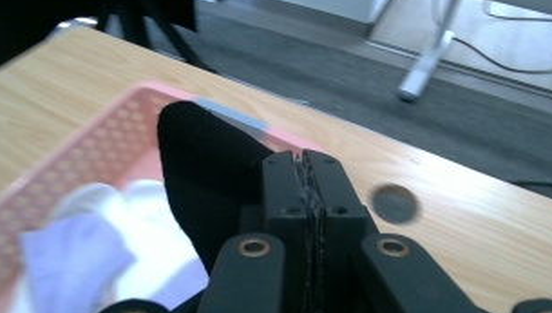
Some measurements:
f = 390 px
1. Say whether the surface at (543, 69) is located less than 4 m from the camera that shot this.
yes
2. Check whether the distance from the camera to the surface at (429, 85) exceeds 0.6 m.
yes
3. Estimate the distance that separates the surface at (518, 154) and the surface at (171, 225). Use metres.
Looks like 1.28 m.
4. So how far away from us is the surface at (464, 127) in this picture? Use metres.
1.37 m from the camera.
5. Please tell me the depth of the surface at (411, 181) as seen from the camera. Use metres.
That's 0.42 m.
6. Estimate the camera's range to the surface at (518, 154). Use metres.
1.30 m from the camera.
